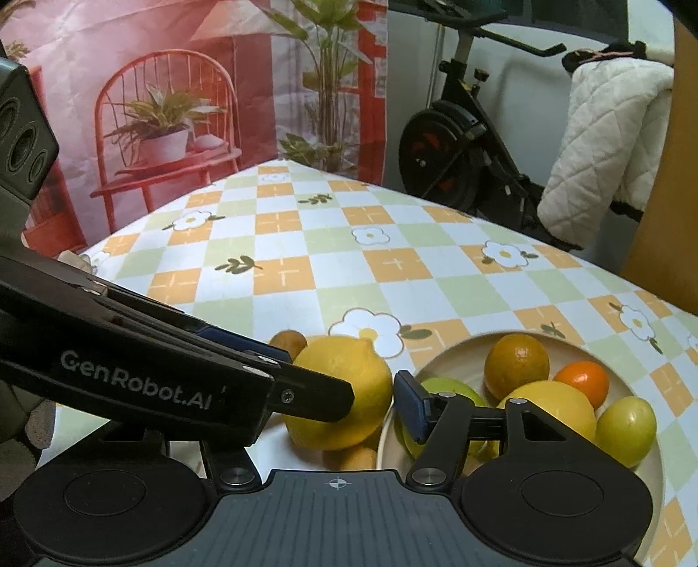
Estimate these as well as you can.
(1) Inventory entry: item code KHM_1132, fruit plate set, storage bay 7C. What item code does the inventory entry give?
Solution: KHM_1132
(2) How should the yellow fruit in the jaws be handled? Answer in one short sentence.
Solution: Grip it gently but firmly so it doesn't get bruised or slip out.
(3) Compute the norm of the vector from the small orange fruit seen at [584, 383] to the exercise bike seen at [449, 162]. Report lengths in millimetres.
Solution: 1098 mm
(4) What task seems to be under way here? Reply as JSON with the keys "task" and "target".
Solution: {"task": "moving fruit between the table and a plate", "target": "yellow fruit"}
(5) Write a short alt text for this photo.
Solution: A black gripper holds a yellow fruit beside a plate of fruit on a checked, flowered tablecloth.
